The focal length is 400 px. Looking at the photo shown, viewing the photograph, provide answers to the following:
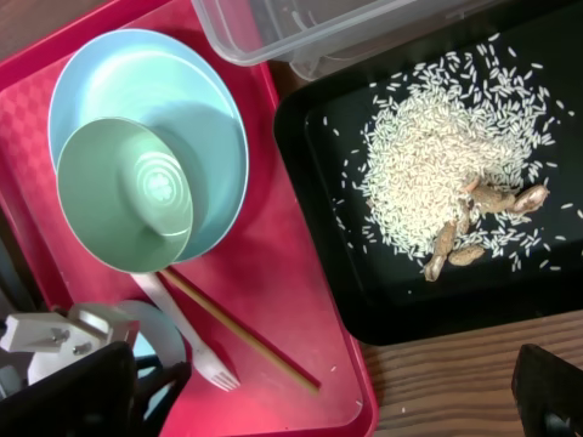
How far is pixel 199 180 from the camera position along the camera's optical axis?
0.315m

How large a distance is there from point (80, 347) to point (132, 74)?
0.207m

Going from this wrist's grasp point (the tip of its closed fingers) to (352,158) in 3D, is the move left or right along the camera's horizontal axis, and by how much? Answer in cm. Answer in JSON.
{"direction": "right", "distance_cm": 3.8}

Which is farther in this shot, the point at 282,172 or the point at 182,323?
the point at 182,323

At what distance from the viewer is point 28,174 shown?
0.394 metres

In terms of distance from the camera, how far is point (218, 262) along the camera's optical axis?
1.151 feet

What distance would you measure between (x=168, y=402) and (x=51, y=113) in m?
0.257

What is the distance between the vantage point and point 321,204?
0.298 m

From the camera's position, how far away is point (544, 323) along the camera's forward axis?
27.4 cm

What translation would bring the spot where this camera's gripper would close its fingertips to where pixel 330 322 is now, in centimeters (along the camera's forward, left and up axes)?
(23.6, -2.6, -5.3)

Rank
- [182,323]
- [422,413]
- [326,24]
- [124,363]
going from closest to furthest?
1. [124,363]
2. [326,24]
3. [422,413]
4. [182,323]

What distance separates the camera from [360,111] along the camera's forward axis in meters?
0.279

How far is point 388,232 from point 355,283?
5.0 centimetres

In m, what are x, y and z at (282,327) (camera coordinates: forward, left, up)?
(0.347, 0.007, -0.095)

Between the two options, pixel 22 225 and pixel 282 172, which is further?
pixel 22 225

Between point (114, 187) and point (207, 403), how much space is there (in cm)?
22.6

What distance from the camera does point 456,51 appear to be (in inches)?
9.78

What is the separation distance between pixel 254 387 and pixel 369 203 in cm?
21.2

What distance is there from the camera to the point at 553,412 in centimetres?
7.5

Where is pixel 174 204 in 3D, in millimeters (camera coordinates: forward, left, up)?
(346, 99, 12)

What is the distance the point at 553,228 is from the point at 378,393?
195mm

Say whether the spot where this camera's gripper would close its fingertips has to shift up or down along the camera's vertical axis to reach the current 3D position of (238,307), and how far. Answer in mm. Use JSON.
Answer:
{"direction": "down", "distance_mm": 45}

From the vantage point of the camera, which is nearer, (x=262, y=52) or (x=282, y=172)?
(x=262, y=52)

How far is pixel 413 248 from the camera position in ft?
0.951

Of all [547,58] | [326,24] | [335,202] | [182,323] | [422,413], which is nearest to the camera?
[326,24]

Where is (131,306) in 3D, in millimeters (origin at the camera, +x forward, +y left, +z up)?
(377, 147, -81)

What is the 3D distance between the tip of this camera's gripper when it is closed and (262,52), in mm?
148
